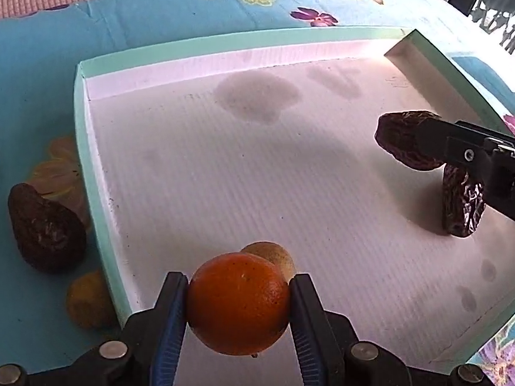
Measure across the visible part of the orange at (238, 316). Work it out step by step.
Physical span ≈ 3.4 cm
Edge pixels: (238, 252), (238, 355)
Span in the image = 355 − 252 = 103 px
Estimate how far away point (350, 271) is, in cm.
17.5
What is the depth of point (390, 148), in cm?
17.8
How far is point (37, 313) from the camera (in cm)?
14.3
